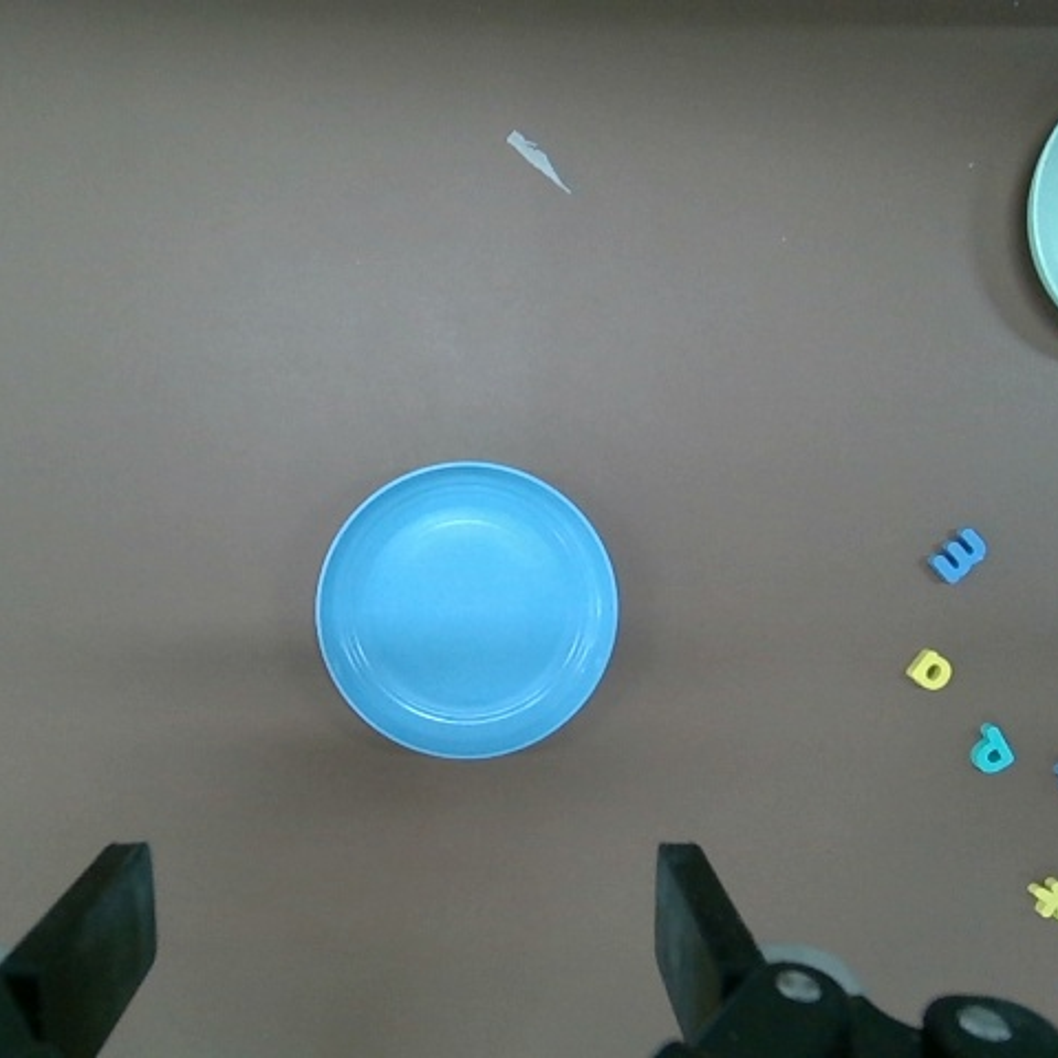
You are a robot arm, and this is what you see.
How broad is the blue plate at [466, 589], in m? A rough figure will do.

Roughly 0.20 m

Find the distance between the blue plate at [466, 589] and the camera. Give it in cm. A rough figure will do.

Roughly 58 cm

